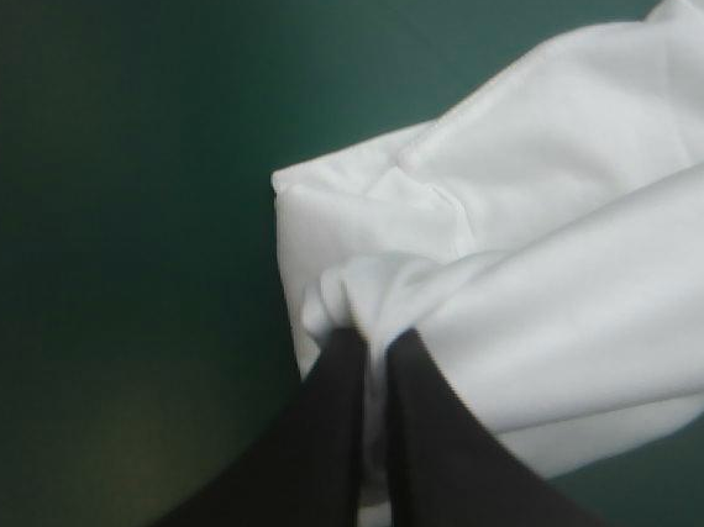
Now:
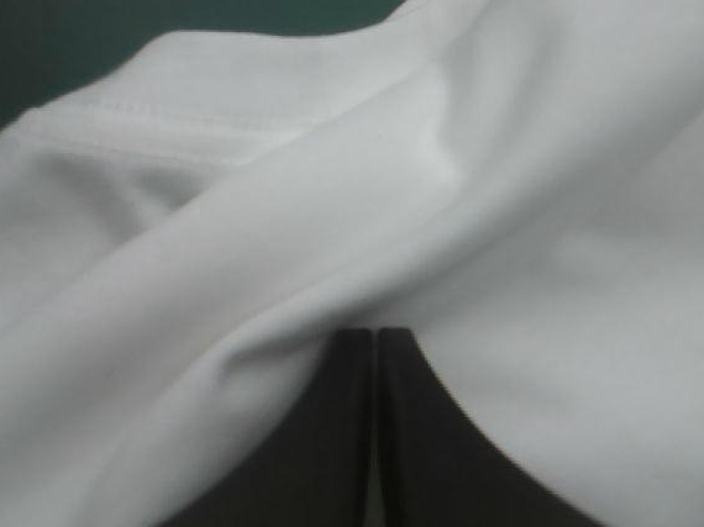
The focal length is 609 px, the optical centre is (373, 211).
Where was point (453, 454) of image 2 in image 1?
on the gripper
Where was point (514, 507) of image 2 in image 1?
on the gripper
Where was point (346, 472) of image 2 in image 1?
on the gripper
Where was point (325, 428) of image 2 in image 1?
on the gripper
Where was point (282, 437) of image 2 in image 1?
on the gripper
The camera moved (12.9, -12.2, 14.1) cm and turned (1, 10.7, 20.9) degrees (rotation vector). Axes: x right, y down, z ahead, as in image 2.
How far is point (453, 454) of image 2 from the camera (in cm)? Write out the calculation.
Match in image 1: it moves with the camera, so can't triangulate
Depth ≈ 7.5 cm
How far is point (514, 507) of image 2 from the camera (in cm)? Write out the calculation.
Match in image 1: it moves with the camera, so can't triangulate
Depth ≈ 6.3 cm
